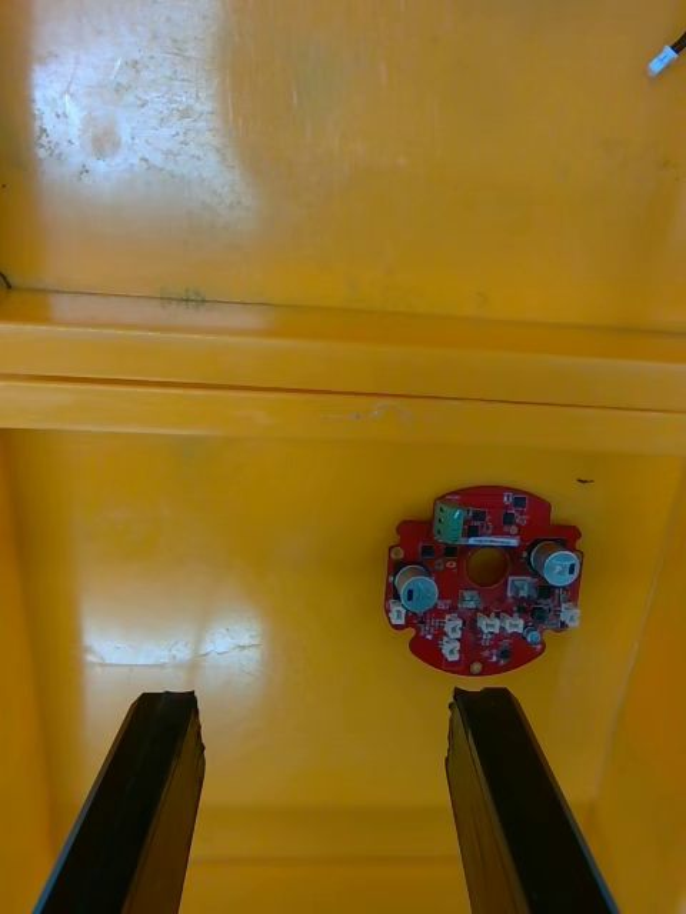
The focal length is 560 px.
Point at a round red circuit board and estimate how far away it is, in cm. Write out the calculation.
Position in the image: (489, 601)
Opposite edges: (388, 575), (579, 586)
Size in the image = sqrt((579 - 388)^2 + (586 - 575)^2) = 191 px
Physical size: about 9.0 cm
Depth = focal length * physical size / size in the image = 560 * 9.0 / 191 = 26.4 cm
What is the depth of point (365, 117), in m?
0.20
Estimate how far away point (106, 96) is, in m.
0.20
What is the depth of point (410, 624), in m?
0.26
